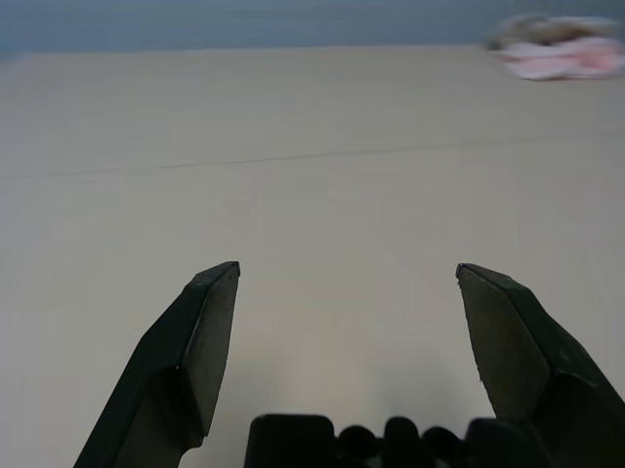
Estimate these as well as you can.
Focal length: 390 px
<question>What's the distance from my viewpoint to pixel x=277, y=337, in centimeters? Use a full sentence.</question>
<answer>Pixel x=277, y=337 is at a depth of 22.5 centimeters.</answer>
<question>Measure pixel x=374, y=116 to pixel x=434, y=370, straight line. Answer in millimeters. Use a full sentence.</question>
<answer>The straight-line distance between pixel x=374, y=116 and pixel x=434, y=370 is 394 millimeters.</answer>
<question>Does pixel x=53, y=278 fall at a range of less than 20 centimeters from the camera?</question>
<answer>No.</answer>
